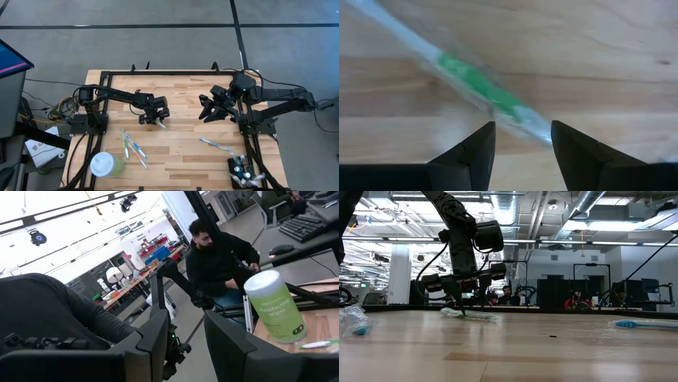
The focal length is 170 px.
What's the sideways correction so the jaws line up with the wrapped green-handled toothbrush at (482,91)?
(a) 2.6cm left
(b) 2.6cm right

(a)

